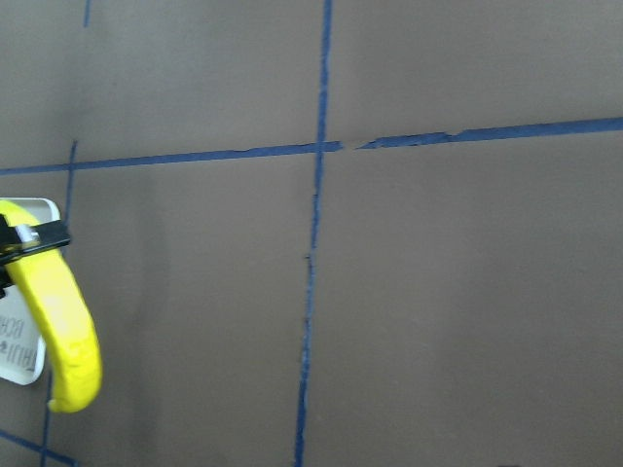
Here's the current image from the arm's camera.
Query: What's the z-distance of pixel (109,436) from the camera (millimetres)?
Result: about 563 mm
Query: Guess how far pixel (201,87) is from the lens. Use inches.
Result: about 21.3 in
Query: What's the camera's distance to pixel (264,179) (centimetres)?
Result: about 48.8 cm
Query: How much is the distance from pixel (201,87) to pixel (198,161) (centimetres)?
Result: about 9.0 cm
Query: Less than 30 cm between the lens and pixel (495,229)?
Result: no
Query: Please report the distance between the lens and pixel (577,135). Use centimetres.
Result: about 35.3 cm
